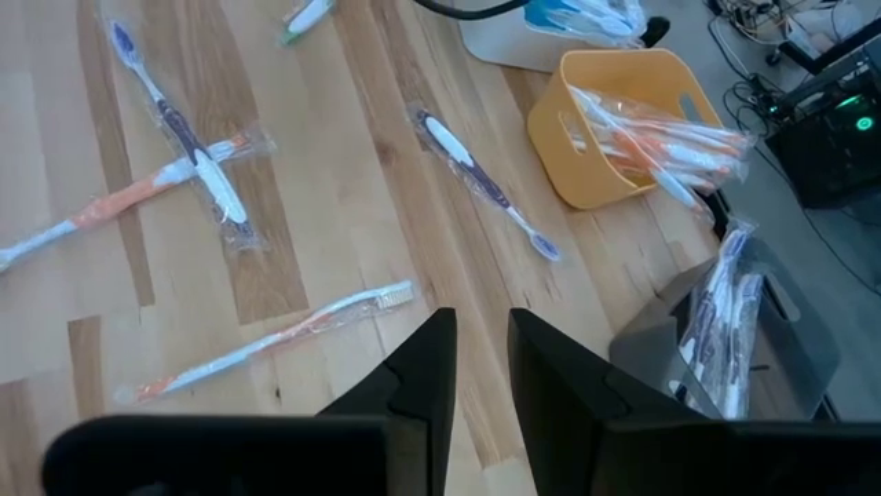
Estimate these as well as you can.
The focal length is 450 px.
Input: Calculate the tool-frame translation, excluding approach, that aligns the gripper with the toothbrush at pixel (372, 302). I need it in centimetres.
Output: 6.3 centimeters left, 9.8 centimeters down.
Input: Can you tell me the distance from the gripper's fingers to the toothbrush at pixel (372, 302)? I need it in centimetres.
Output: 23.3 centimeters.
